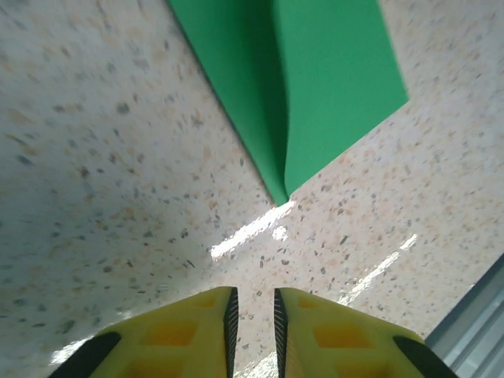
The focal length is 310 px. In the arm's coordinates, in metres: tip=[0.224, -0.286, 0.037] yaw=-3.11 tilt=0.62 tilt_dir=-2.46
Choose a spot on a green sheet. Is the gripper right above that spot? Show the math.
Green sheet: pixel (303, 74)
Where the gripper would land: (219, 270)
Gap right in the picture ~ 0.037 m
Gap up in the picture ~ 0.077 m
Picture right, in the arm's axes = (cos(yaw), sin(yaw)) = (cos(-3.11), sin(-3.11)) = (-1.000, -0.032)
Picture up, in the arm's axes = (-sin(yaw), cos(yaw)) = (0.032, -1.000)
Move = gap right * picture right + gap up * picture up = 0.037 * (-1.000, -0.032) + 0.077 * (0.032, -1.000) = (-0.035, -0.078) m
Target = tip + move = (0.224, -0.286) + (-0.035, -0.078) = (0.189, -0.364) m
Length of the move = sqrt((-0.035)**2 + (-0.078)**2) = 0.085 m
Lined up (within 0.02 m)? 0.085 >= 0.02, so no
